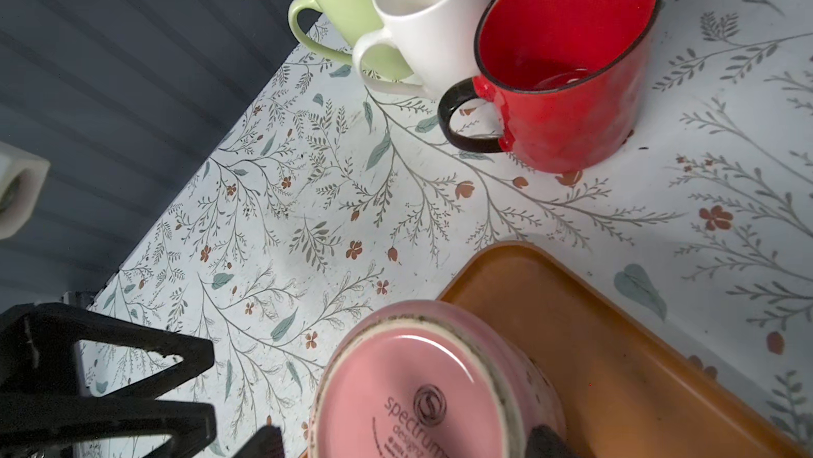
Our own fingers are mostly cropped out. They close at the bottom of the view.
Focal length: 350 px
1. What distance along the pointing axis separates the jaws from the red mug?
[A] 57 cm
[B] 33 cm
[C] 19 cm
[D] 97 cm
C
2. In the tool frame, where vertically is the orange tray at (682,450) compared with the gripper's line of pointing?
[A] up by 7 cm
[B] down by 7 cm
B
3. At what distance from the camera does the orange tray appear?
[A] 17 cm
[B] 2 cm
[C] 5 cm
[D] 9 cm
A
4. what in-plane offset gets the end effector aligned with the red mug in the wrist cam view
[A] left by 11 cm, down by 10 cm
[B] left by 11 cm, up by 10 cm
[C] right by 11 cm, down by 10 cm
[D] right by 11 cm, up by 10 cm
D
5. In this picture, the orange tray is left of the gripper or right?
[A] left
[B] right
B
